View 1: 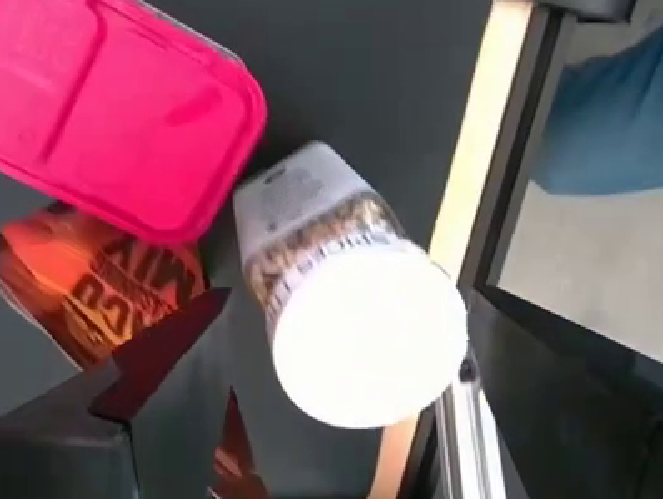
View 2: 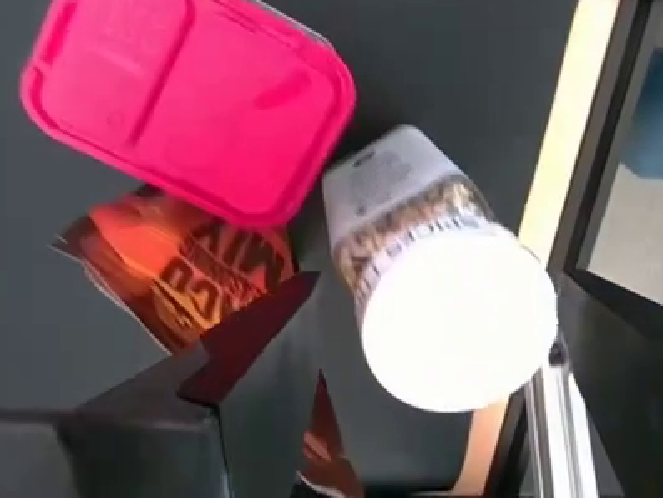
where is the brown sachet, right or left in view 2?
left
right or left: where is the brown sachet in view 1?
left
